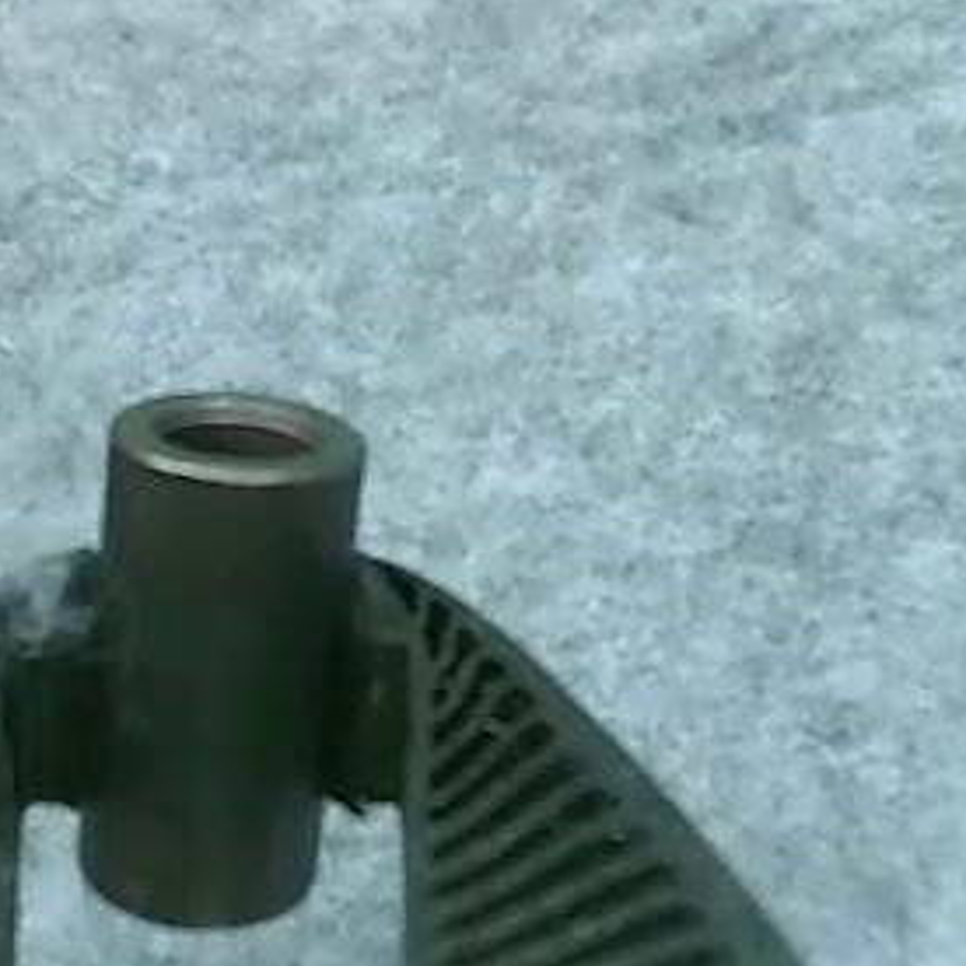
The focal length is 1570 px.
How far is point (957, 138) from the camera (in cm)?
16.0
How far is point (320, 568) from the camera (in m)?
0.11
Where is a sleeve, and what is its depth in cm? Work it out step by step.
Pixel: (225, 635)
Edge pixels: (190, 929), (250, 397)
Apparent span = sqrt((250 - 190)^2 + (929 - 397)^2) = 535 px
True span: about 3.8 cm
Distance from the camera = focal length * true span / apparent span = 1570 * 3.8 / 535 = 11.2 cm
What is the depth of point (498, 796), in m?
0.10
